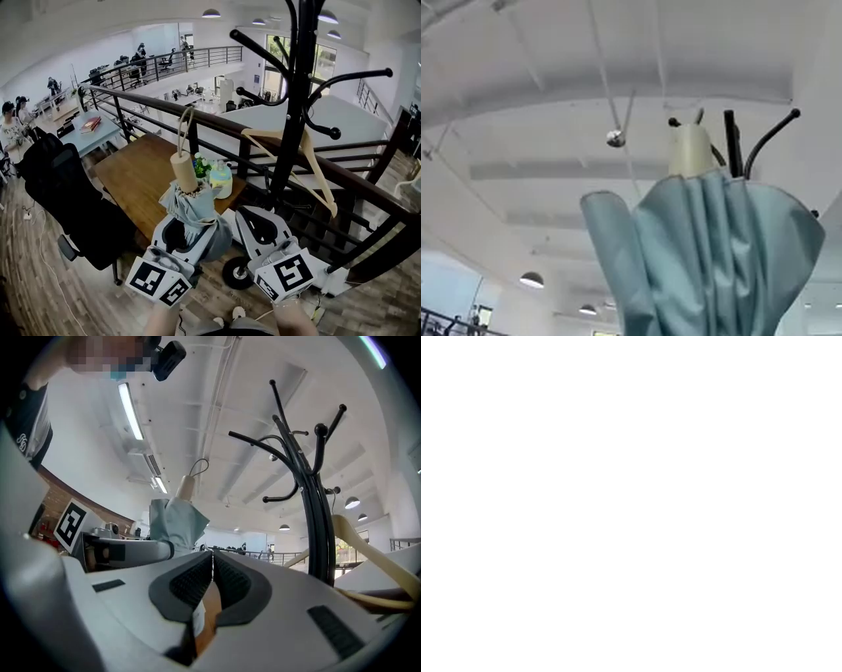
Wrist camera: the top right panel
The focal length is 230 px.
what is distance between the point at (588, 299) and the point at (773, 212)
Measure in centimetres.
Close to 687.4 centimetres.
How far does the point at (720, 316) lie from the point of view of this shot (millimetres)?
59 millimetres from the camera.
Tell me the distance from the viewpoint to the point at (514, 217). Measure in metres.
Maybe 4.821 metres.
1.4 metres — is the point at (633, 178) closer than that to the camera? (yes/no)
no
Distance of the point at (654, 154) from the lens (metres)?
The camera is 3.241 metres from the point at (654, 154).
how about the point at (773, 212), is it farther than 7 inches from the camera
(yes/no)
no
